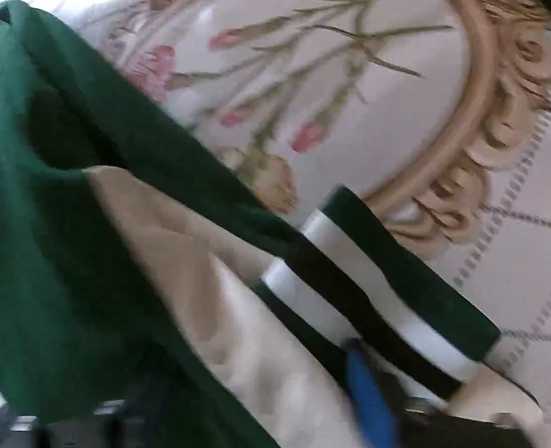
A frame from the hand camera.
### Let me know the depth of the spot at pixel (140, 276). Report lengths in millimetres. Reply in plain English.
106 millimeters or so.

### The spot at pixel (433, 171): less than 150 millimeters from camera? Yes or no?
Yes.

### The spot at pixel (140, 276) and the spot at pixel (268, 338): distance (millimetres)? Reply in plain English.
Around 52 millimeters.

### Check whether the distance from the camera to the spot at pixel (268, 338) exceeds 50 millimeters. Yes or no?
Yes.

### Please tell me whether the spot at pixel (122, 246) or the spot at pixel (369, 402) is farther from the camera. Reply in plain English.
The more distant is the spot at pixel (122, 246).

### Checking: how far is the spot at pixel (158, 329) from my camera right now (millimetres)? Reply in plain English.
103 millimeters from the camera.

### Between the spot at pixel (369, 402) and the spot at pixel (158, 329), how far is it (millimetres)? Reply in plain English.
They're about 77 millimeters apart.

